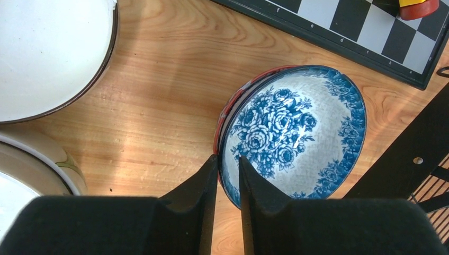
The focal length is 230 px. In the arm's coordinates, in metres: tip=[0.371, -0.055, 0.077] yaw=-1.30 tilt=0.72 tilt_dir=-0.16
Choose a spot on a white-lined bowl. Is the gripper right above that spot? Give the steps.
White-lined bowl: pixel (47, 53)
Spot straight below the gripper: (203, 133)
Gap right in the image ≈ -0.108 m
Gap up in the image ≈ 0.065 m
Image right, in the arm's axes = (cos(yaw), sin(yaw)) = (cos(-1.30), sin(-1.30)) = (0.267, -0.964)
Image up, in the arm's axes = (-sin(yaw), cos(yaw)) = (0.964, 0.267)
Move = gap right * image right + gap up * image up = -0.108 * (0.267, -0.964) + 0.065 * (0.964, 0.267) = (0.034, 0.121) m
New position = tip + move = (0.371, -0.055) + (0.034, 0.121) = (0.405, 0.066) m
Distance to move = sqrt(0.034^2 + 0.121^2) = 0.126 m
Lined up (within 0.02 m)? 0.126 >= 0.02, so no
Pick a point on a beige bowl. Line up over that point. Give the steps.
Beige bowl: pixel (31, 159)
Spot straight below the gripper: (203, 133)
Gap right in the image ≈ -0.105 m
Gap up in the image ≈ 0.010 m, after correcting for the viewing angle (in raw pixels, the point is below the landing spot)
Image right, in the arm's axes = (cos(yaw), sin(yaw)) = (cos(-1.30), sin(-1.30)) = (0.267, -0.964)
Image up, in the arm's axes = (-sin(yaw), cos(yaw)) = (0.964, 0.267)
Move = gap right * image right + gap up * image up = -0.105 * (0.267, -0.964) + 0.010 * (0.964, 0.267) = (-0.018, 0.104) m
New position = tip + move = (0.371, -0.055) + (-0.018, 0.104) = (0.353, 0.049) m
Distance to move = sqrt((-0.018)^2 + 0.104^2) = 0.106 m
Already lined up (within 0.02 m)? 0.106 >= 0.02, so no
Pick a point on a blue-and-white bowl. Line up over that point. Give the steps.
Blue-and-white bowl: pixel (296, 132)
Spot straight below the gripper: (203, 133)
Gap right in the image ≈ 0.071 m
Gap up in the image ≈ 0.006 m
Image right, in the arm's axes = (cos(yaw), sin(yaw)) = (cos(-1.30), sin(-1.30)) = (0.267, -0.964)
Image up, in the arm's axes = (-sin(yaw), cos(yaw)) = (0.964, 0.267)
Move = gap right * image right + gap up * image up = 0.071 * (0.267, -0.964) + 0.006 * (0.964, 0.267) = (0.025, -0.067) m
New position = tip + move = (0.371, -0.055) + (0.025, -0.067) = (0.396, -0.122) m
Distance to move = sqrt(0.025^2 + (-0.067)^2) = 0.072 m
Already lined up (within 0.02 m)? 0.072 >= 0.02, so no
